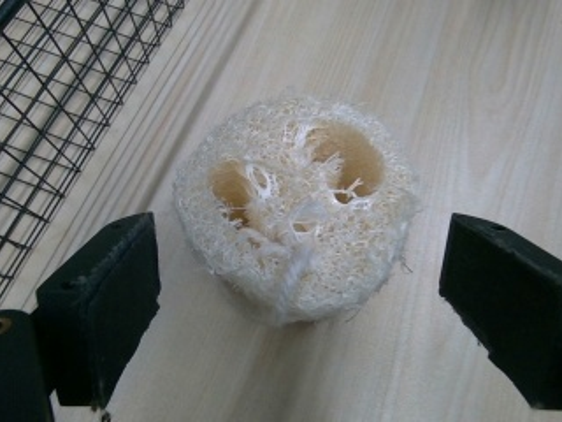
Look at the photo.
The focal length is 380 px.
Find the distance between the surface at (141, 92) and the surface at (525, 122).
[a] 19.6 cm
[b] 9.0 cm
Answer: [a] 19.6 cm
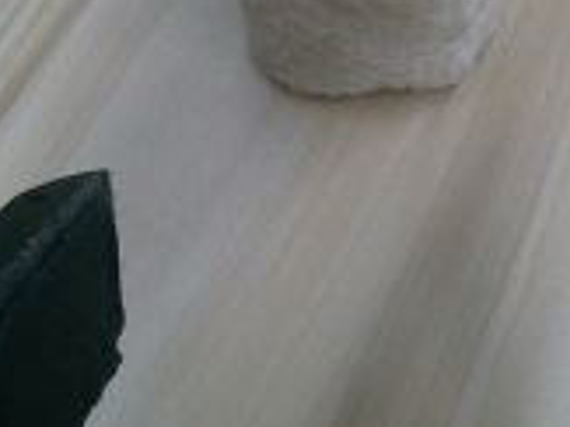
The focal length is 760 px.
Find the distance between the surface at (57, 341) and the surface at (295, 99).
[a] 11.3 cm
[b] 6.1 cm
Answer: [a] 11.3 cm
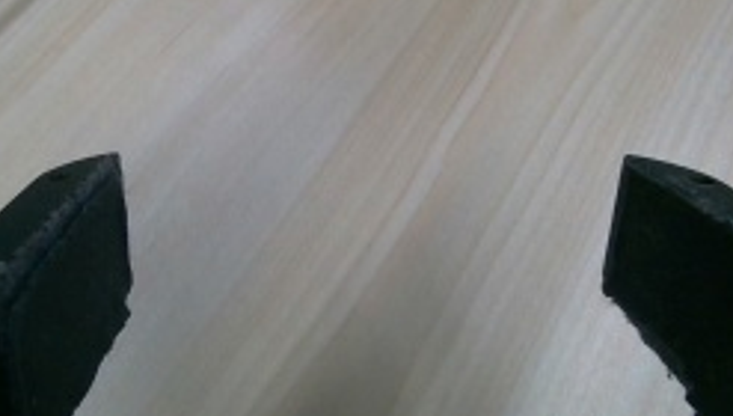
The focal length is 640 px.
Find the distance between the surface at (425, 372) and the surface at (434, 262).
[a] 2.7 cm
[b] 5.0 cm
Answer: [a] 2.7 cm
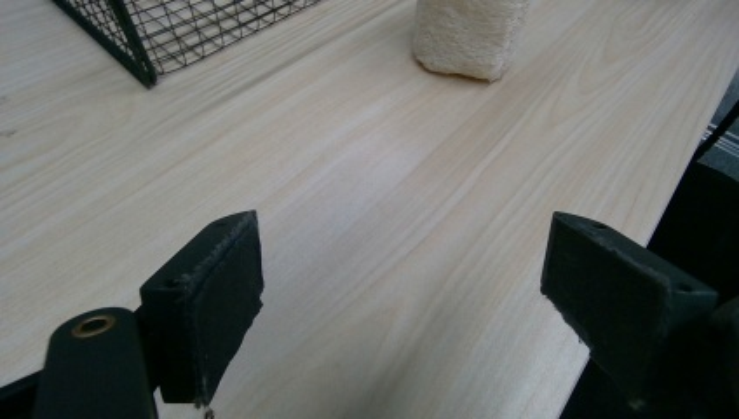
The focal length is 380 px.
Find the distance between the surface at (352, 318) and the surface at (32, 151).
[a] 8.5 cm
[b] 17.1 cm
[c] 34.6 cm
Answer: [b] 17.1 cm
